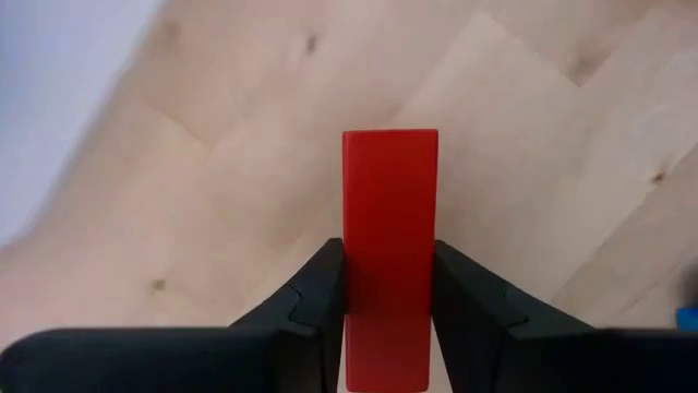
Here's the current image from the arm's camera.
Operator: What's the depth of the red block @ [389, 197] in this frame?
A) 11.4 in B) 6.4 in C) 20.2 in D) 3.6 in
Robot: D
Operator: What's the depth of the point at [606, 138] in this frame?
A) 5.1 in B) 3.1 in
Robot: A
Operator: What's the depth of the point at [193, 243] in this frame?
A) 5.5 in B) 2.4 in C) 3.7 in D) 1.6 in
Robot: A
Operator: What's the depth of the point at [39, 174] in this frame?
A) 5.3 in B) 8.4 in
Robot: A
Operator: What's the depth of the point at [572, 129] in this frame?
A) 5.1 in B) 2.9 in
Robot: A
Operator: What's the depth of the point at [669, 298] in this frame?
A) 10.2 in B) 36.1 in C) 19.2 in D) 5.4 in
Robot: D
